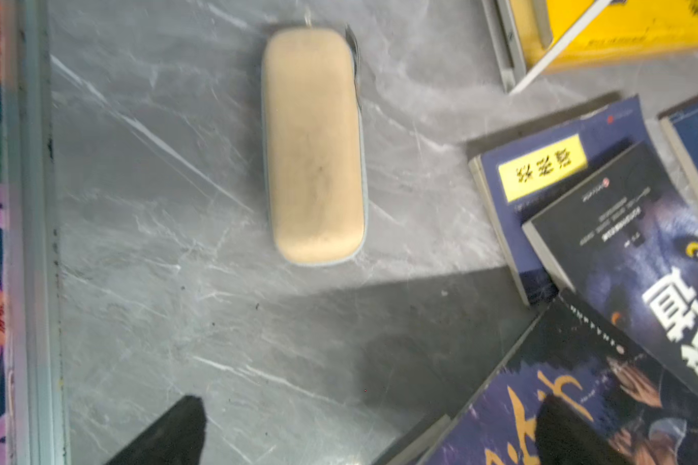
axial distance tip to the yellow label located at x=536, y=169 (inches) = 9
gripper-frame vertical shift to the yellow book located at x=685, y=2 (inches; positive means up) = 5
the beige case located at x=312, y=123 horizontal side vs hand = left
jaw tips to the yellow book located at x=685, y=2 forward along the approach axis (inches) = 12
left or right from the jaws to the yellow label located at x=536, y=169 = right
